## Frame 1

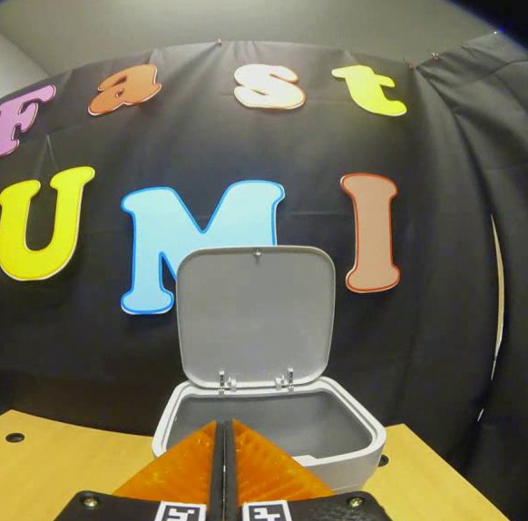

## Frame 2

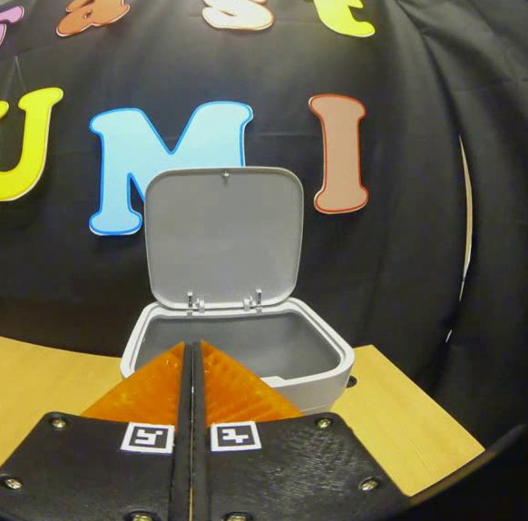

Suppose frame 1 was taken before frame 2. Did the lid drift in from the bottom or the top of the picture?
the bottom
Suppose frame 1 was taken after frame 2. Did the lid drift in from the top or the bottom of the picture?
the top
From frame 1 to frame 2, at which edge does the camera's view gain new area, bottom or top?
bottom
